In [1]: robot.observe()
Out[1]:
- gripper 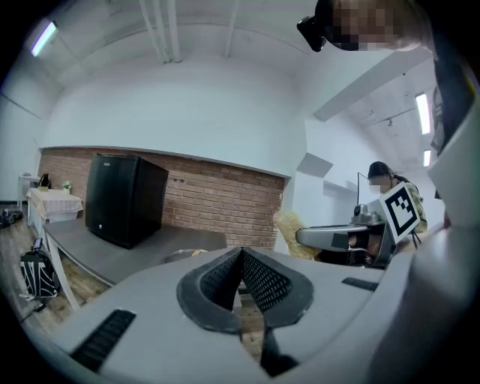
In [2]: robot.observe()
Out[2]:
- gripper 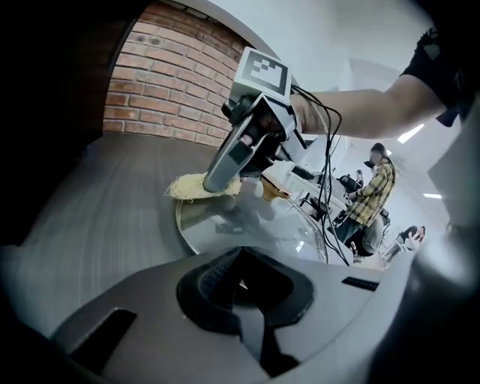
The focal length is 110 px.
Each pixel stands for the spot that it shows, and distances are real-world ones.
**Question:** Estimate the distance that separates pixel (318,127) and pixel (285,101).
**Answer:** 8.6 cm.

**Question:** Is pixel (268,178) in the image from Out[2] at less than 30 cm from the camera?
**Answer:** Yes.

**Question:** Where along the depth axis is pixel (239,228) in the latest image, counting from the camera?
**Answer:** 16.4 cm.

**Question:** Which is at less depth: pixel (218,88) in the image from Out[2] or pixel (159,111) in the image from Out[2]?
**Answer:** Pixel (159,111) in the image from Out[2].

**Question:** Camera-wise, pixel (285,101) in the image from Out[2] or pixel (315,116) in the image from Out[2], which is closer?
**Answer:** Pixel (285,101) in the image from Out[2].

